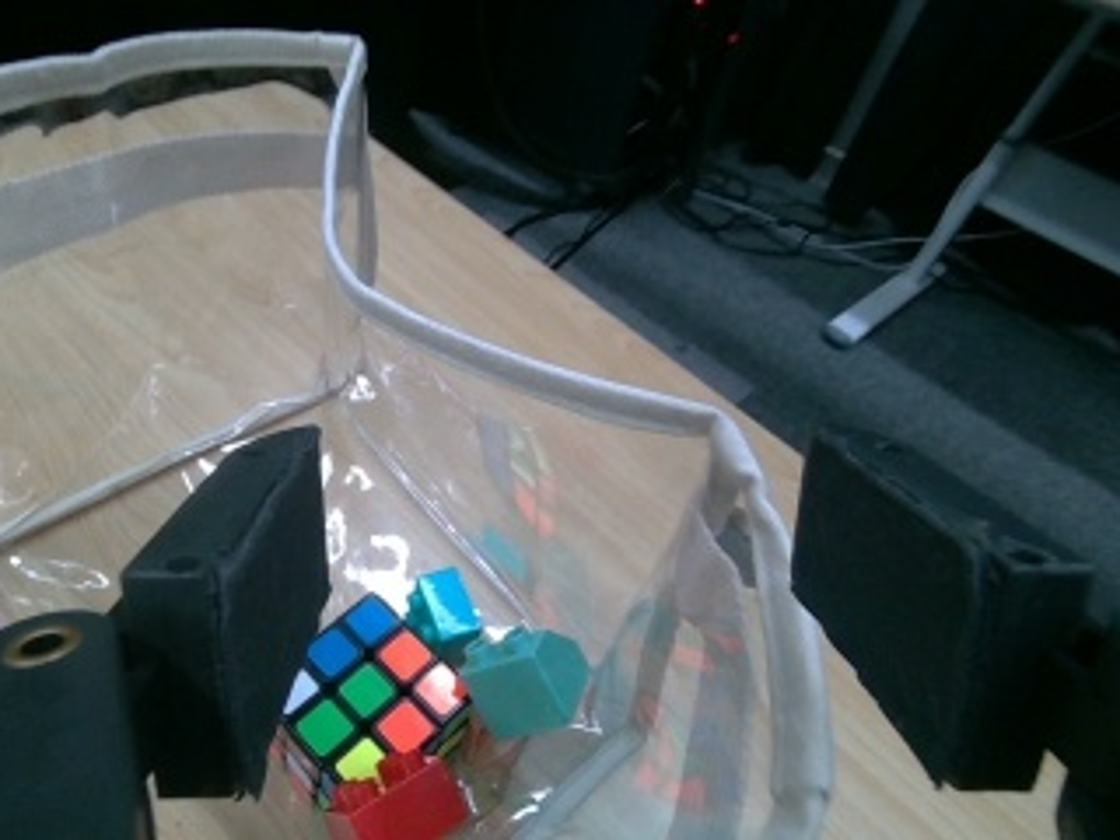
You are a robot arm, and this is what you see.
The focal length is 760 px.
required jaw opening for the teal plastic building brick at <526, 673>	4.3 cm.
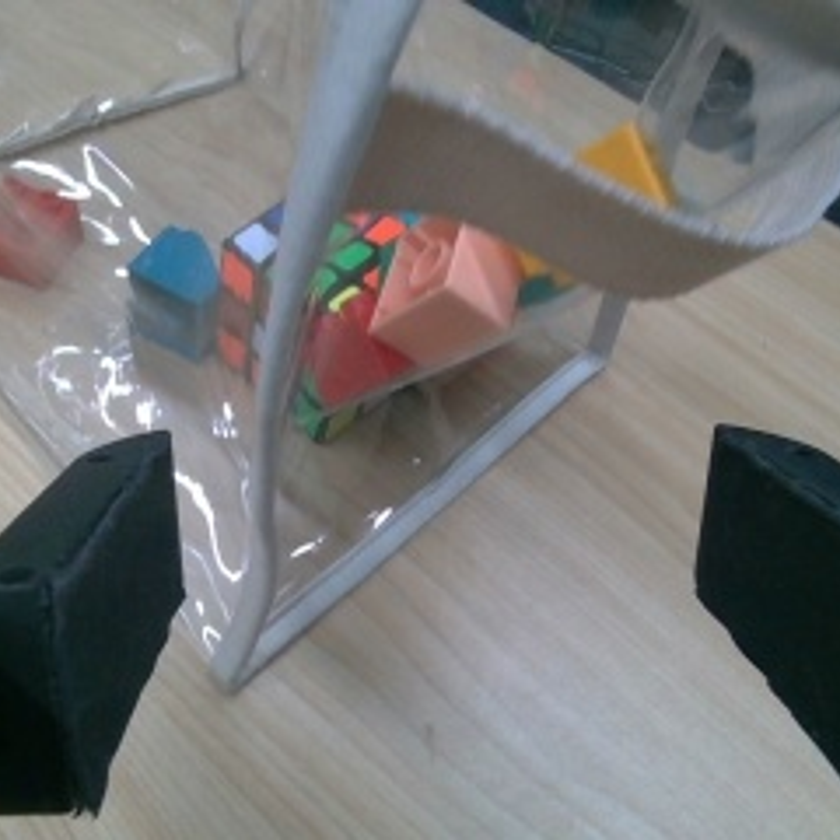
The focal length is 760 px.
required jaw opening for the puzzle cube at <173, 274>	3.0 cm.
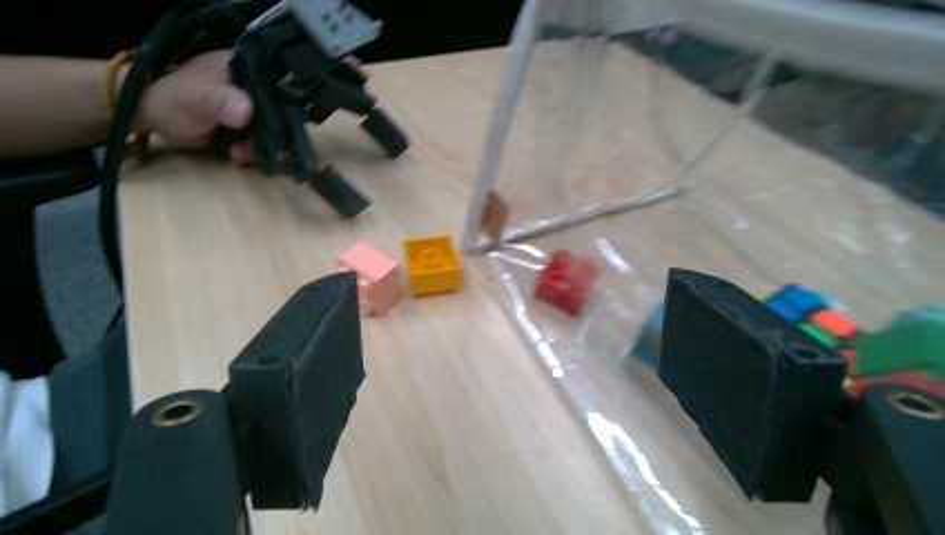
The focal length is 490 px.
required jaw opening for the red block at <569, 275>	3.1 cm.
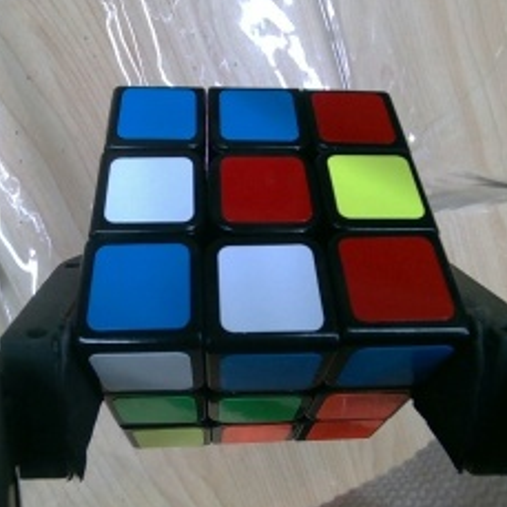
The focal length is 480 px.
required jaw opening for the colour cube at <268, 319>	5.6 cm.
